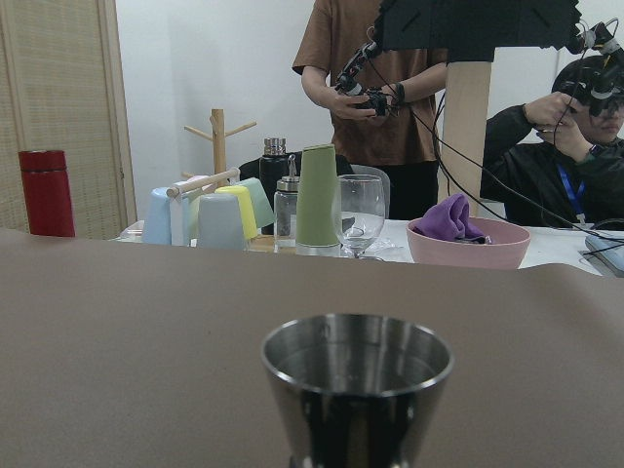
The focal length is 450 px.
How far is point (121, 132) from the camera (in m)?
1.90
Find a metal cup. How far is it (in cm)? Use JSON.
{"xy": [356, 380], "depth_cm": 17.6}
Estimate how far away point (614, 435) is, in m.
0.26
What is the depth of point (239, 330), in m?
0.39
